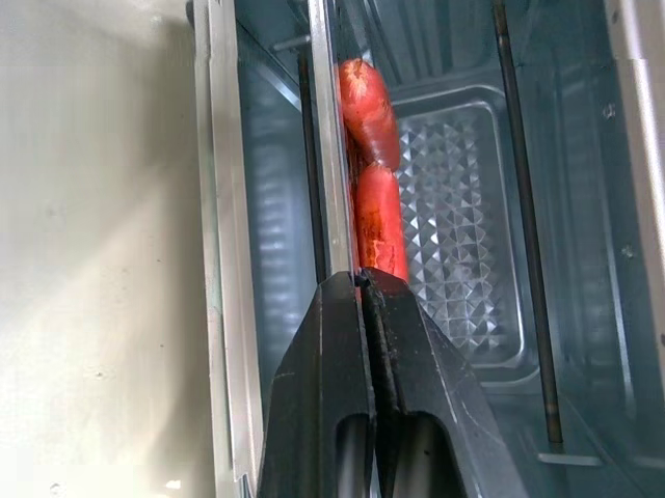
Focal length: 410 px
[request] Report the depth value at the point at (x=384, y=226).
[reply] 125 millimetres.
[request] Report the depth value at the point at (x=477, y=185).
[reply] 293 millimetres.
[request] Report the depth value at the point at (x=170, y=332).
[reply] 212 millimetres.
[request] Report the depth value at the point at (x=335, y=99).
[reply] 112 millimetres.
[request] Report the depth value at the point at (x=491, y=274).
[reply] 285 millimetres.
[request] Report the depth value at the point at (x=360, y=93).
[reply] 115 millimetres.
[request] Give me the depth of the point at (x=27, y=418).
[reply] 148 millimetres.
